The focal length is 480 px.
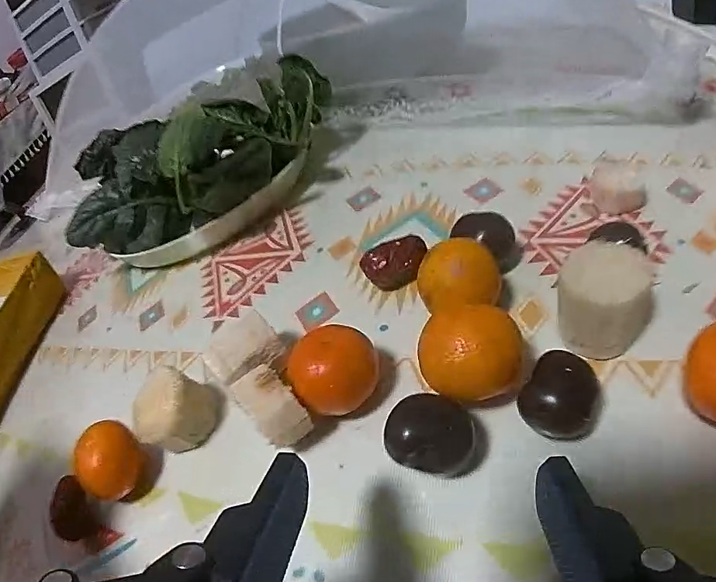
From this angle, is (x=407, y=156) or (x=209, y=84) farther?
(x=209, y=84)

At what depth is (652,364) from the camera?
0.151 meters

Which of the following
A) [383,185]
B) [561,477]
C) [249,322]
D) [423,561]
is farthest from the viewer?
[383,185]

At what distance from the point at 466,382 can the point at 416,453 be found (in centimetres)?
2.8

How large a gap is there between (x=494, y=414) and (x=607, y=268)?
0.066 m

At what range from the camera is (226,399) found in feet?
0.666

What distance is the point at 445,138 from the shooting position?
12.22 inches

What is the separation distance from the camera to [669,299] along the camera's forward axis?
168 millimetres

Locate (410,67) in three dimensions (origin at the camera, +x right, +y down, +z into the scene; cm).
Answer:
(3.4, -16.5, 32.1)

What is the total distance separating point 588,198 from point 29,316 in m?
0.375

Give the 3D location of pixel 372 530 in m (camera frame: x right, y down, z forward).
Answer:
(0.003, 0.078, 0.142)

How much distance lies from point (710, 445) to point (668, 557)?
0.284 feet

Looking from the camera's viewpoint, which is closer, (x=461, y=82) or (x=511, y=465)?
(x=511, y=465)

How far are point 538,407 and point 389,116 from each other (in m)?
0.268

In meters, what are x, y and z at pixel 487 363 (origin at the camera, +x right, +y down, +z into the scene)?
(0.040, 0.022, 0.144)

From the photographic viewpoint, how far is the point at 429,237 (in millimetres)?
238

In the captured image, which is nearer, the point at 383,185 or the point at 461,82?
the point at 383,185

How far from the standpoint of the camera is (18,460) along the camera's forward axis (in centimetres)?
22.1

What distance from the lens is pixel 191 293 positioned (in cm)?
26.9

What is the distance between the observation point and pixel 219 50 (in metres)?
0.490

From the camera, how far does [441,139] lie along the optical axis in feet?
1.023

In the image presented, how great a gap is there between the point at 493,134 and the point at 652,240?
140 millimetres

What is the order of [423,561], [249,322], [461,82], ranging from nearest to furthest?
1. [423,561]
2. [249,322]
3. [461,82]
